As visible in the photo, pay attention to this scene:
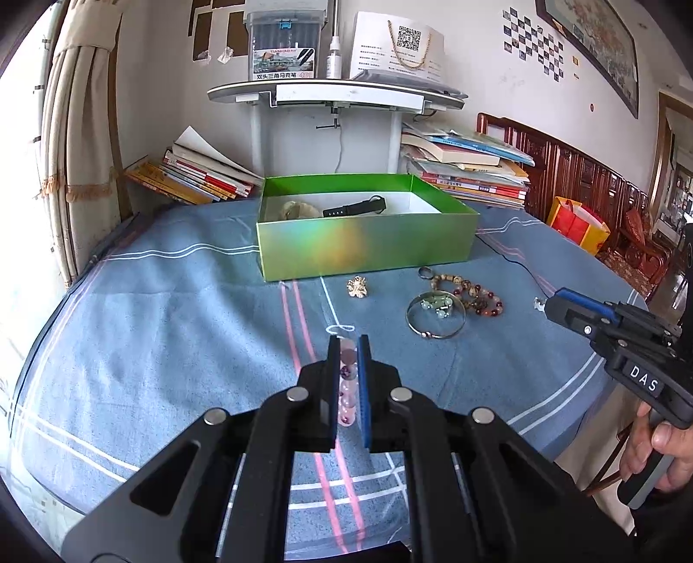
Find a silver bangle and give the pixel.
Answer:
(435, 318)

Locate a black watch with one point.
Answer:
(355, 209)

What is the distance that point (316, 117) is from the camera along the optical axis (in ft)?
1.97

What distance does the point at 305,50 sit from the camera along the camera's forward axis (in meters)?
0.38

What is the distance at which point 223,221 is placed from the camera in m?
0.44

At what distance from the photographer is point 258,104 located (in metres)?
0.48

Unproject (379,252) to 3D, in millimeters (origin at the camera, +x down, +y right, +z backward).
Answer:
(-26, 38, -308)

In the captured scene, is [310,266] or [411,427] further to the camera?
[310,266]

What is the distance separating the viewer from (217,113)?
20.63 inches

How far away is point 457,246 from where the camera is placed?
33.2 centimetres

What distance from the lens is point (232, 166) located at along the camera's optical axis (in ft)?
1.65

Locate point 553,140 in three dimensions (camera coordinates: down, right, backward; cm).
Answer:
(-57.7, 88.8, -76.9)

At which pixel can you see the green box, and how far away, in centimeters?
(364, 249), 30.1 centimeters

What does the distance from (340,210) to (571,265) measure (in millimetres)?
447

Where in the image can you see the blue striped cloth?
(173,325)

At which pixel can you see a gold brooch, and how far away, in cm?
(357, 287), 28.0 cm

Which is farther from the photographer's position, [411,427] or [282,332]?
[282,332]

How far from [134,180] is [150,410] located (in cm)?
50.1

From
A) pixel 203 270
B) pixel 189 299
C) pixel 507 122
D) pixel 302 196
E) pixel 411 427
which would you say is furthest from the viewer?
pixel 507 122

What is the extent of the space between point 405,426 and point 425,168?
1.787ft

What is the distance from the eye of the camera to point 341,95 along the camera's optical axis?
1.139ft

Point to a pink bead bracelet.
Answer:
[348,390]

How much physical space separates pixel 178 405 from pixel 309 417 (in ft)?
0.52
